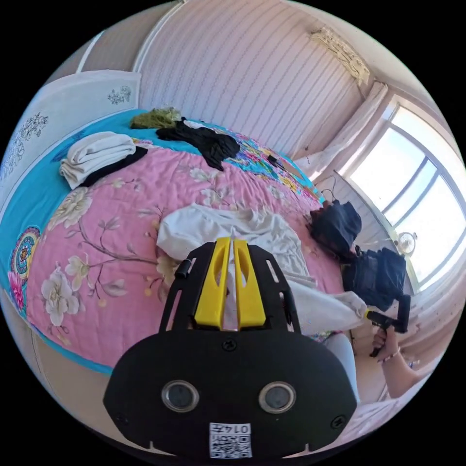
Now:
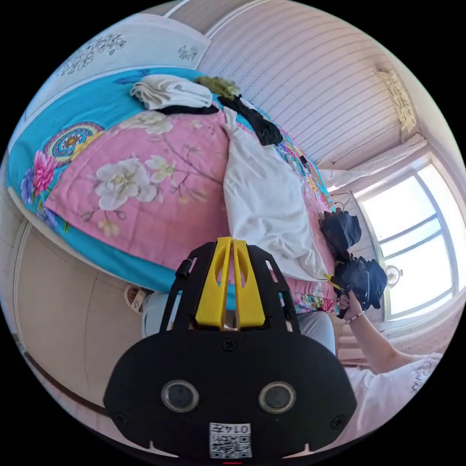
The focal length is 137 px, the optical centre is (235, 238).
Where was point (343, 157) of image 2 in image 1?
[314, 138]
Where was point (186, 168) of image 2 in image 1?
[99, 258]
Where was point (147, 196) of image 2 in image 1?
[74, 308]
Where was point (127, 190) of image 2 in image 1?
[61, 305]
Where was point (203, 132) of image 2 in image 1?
[125, 190]
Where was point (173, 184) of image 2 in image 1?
[89, 286]
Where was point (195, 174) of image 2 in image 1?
[110, 262]
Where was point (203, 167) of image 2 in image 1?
[118, 246]
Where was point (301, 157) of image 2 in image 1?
[268, 157]
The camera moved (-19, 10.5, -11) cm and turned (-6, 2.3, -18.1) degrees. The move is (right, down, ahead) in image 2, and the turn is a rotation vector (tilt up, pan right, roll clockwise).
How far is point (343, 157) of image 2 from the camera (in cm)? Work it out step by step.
In image 1: (314, 138)
Lens distortion: too large to triangulate
Estimated depth ≈ 168.6 cm
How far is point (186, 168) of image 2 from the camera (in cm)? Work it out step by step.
In image 1: (99, 258)
Lens distortion: too large to triangulate
Estimated depth ≈ 31.6 cm
